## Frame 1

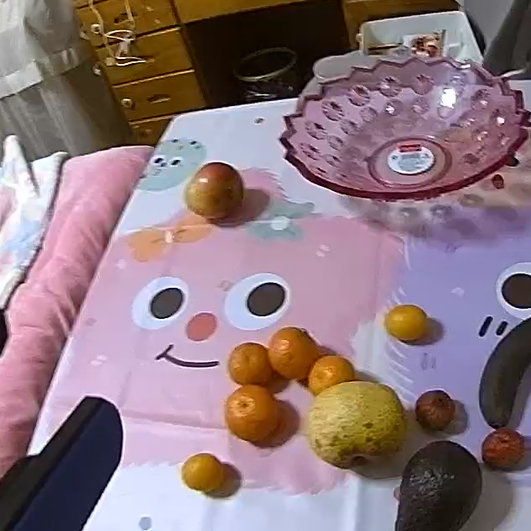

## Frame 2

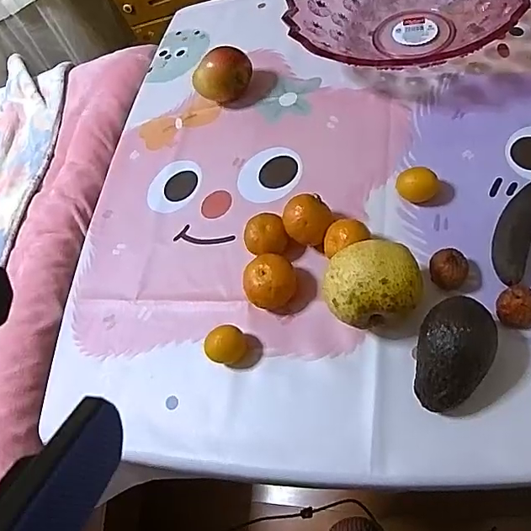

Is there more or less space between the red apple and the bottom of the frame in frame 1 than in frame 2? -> less
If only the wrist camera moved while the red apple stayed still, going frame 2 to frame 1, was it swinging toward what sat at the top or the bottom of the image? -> the top
